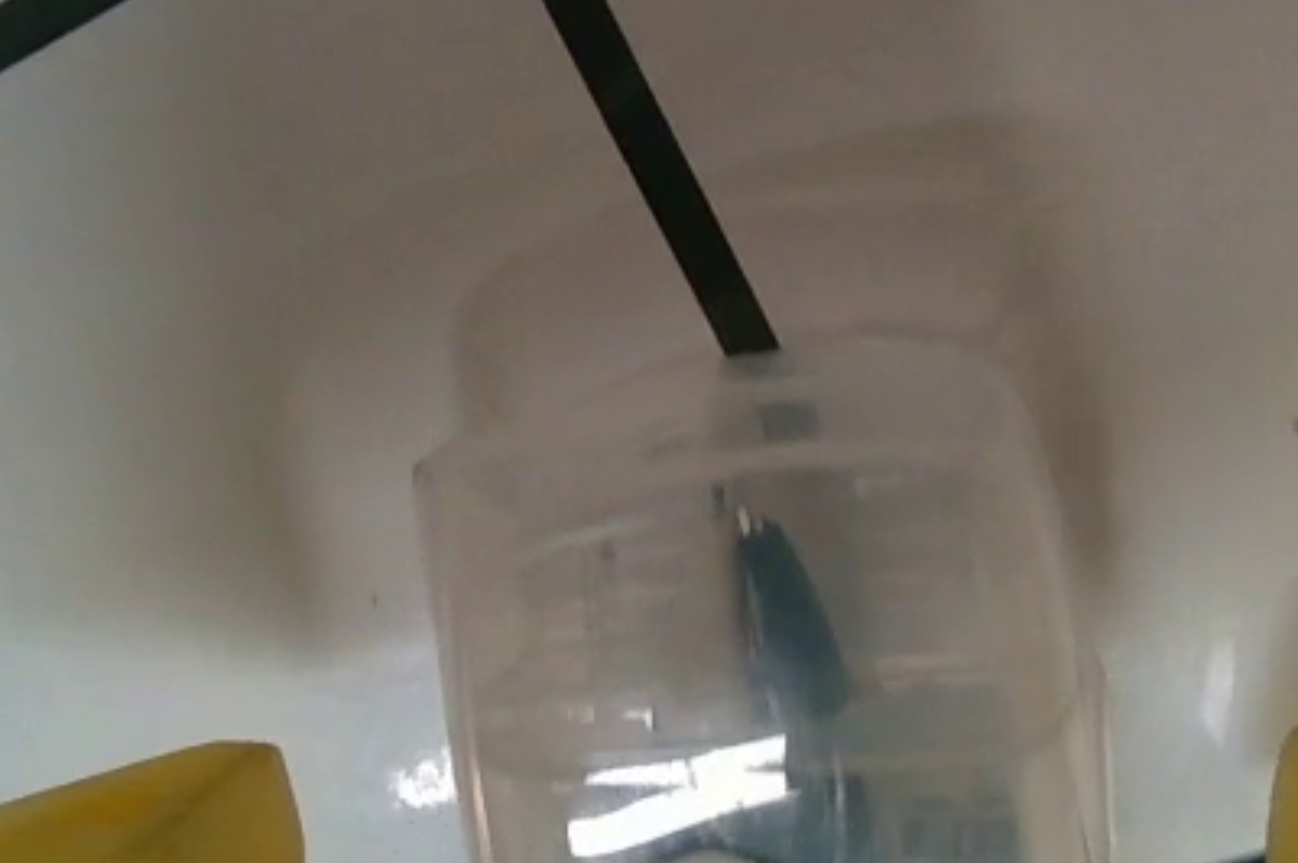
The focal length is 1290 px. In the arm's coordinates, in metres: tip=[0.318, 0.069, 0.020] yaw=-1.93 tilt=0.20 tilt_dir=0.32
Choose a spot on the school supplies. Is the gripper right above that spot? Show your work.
School supplies: at (751, 644)
Spot straight below the gripper: (776, 804)
Error right in the picture ≈ -0.001 m
Error up in the picture ≈ 0.012 m
Picture right, in the arm's axes = (cos(yaw), sin(yaw)) = (cos(-1.93), sin(-1.93)) = (-0.352, -0.936)
Picture up, in the arm's axes = (-sin(yaw), cos(yaw)) = (0.936, -0.352)
Move = error right × picture right + error up × picture up = -0.001 × (-0.352, -0.936) + 0.012 × (0.936, -0.352) = (0.012, -0.003) m
Goal = tip + move = (0.318, 0.069) + (0.012, -0.003) = (0.330, 0.066) m
Length of the move = √(0.012² + (-0.003)²) = 0.012 m
Lined up (within 0.02 m)? 0.012 < 0.02, so yes
